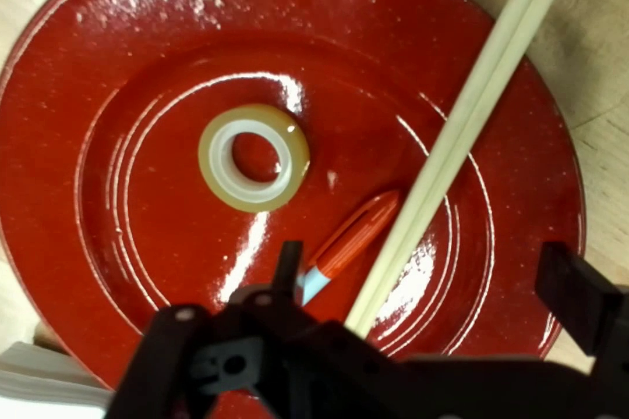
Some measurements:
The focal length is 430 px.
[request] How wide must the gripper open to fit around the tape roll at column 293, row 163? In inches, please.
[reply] It's about 2.0 inches across.
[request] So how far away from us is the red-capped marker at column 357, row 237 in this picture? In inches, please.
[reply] Roughly 7.5 inches.
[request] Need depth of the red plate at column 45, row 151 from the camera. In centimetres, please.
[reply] Estimated at 18.9 centimetres.
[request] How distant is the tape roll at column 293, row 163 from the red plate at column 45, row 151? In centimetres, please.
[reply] Roughly 11.1 centimetres.
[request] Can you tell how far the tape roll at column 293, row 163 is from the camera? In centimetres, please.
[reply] Maybe 17.9 centimetres.
